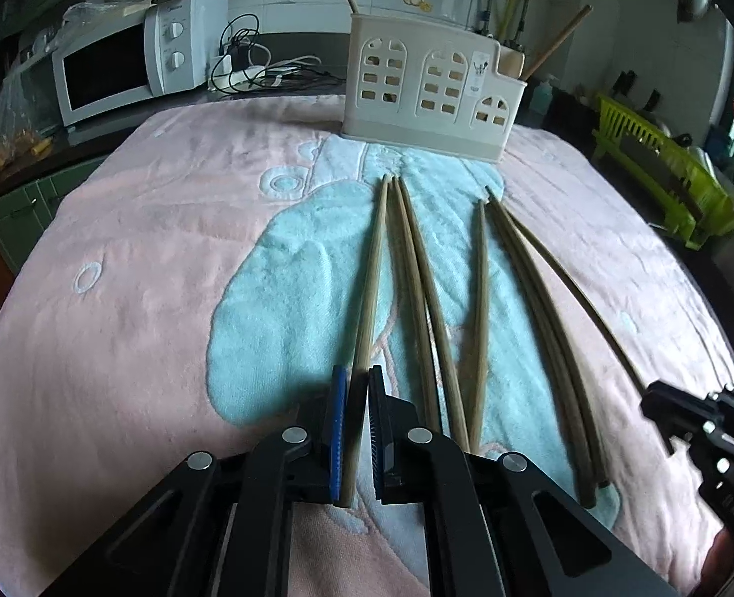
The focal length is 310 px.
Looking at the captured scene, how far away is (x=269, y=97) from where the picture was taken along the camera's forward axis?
0.400m

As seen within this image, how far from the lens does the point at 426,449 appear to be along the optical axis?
7.4 cm

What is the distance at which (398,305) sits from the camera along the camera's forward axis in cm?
16.5

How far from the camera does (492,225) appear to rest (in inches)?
8.87

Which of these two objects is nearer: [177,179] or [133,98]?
[177,179]

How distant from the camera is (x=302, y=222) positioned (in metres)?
0.196

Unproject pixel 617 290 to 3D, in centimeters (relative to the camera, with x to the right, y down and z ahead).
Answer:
(21.7, -0.6, 20.2)

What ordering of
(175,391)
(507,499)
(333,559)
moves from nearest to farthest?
1. (507,499)
2. (333,559)
3. (175,391)

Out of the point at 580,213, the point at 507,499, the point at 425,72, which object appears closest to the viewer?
the point at 507,499

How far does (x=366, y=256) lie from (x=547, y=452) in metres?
0.150

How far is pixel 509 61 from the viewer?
9.96 inches

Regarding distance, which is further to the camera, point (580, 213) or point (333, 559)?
point (580, 213)

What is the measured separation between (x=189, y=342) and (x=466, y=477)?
132 mm

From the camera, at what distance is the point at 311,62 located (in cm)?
71.3

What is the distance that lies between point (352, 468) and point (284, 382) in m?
0.047

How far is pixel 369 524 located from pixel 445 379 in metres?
0.073

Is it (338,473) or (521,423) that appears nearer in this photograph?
(338,473)

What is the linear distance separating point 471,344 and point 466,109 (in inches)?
10.01

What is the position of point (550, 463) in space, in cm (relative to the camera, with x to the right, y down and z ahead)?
(9.0, 8.0, 11.5)

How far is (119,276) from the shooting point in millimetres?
148

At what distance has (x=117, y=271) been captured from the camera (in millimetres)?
150

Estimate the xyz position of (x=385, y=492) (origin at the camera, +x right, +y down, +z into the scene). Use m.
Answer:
(0.005, 0.049, 0.067)

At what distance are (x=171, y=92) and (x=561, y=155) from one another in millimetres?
806
